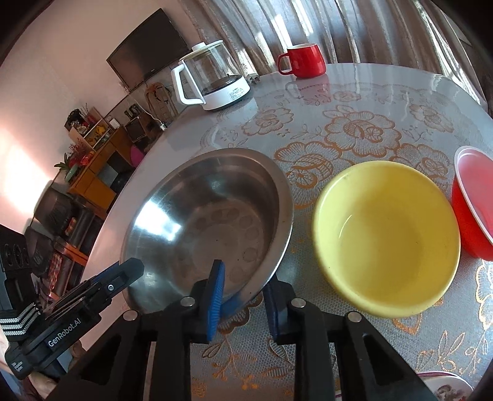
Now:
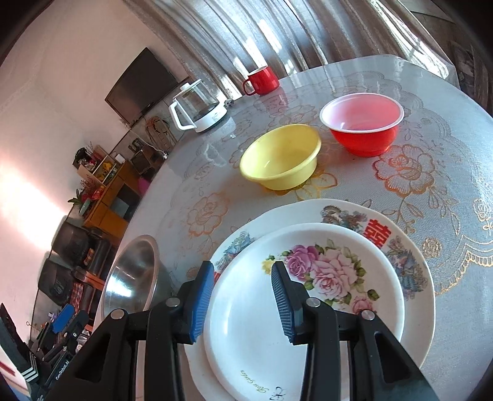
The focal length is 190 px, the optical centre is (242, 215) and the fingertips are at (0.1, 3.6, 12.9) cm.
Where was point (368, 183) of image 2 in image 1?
[466, 305]
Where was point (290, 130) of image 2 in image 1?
[393, 173]
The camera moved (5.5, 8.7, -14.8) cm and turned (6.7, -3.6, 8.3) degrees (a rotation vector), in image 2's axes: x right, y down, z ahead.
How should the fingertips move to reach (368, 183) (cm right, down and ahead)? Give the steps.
In image 1: (466, 305)
Lens distortion: too large to triangulate
Depth ≈ 18.0 cm
Right of the camera ≈ 14.3 cm
Down from the camera ≈ -3.6 cm
Offset = (right, down, depth) - fingertips = (14.3, -3.6, 18.0) - (0.1, 3.6, 12.9) = (14.2, -7.2, 5.1) cm
Between the fingers? no
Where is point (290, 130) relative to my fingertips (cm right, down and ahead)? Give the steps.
In image 1: (393, 173)
Lens distortion: too large to triangulate
Depth ≈ 25.5 cm
Right of the camera ≈ 7.1 cm
Down from the camera ≈ -12.5 cm
Offset = (right, down, depth) - fingertips = (7.1, -12.5, 25.5) - (0.1, 3.6, 12.9) = (7.0, -16.1, 12.6) cm
Between the fingers? no
